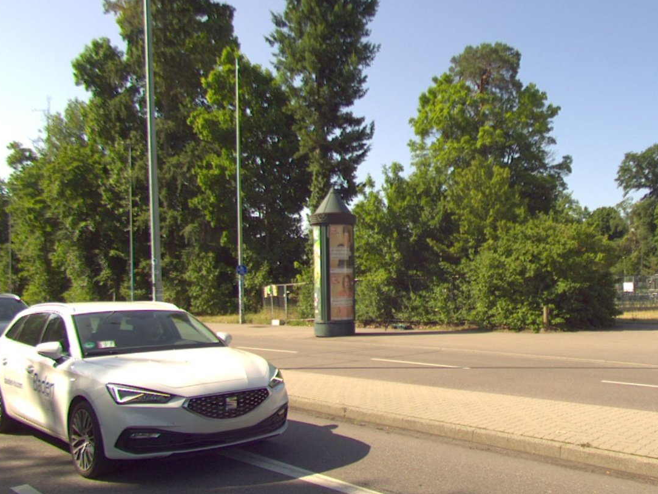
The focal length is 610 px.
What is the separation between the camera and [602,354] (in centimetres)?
1427

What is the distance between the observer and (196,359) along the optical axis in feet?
18.6

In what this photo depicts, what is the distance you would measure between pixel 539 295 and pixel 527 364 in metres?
8.37

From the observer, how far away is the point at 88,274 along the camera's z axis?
5244 cm

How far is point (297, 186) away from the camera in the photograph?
3873 centimetres

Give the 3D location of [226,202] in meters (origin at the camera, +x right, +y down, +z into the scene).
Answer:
(-5.95, -2.52, 37.79)

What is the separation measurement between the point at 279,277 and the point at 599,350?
27324mm

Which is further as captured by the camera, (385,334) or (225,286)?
(225,286)

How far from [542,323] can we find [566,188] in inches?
1327

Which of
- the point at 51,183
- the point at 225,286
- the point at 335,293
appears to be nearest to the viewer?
the point at 335,293

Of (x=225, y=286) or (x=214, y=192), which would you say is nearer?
(x=214, y=192)

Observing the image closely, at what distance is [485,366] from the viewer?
12902 mm

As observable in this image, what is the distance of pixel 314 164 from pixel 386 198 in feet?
28.3

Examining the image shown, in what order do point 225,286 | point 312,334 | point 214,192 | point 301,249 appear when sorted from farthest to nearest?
point 225,286, point 301,249, point 214,192, point 312,334

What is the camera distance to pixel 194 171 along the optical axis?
39607 millimetres

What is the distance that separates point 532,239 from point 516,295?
2117 millimetres

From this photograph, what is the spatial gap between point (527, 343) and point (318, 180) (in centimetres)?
1973

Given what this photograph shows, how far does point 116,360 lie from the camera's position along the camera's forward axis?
557 centimetres

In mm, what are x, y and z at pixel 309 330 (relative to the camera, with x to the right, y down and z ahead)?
(-841, 3708, 27729)

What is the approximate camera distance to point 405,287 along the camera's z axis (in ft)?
87.1

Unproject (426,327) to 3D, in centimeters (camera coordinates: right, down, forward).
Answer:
(401, 320, 2441)

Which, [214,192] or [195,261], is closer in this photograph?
[214,192]

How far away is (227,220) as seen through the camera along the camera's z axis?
38.1 m
